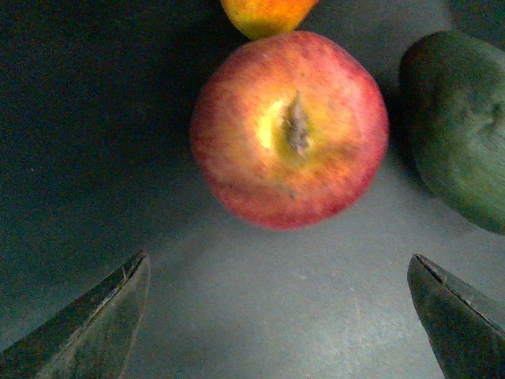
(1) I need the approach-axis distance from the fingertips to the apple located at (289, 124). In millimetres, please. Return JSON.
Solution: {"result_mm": 18}
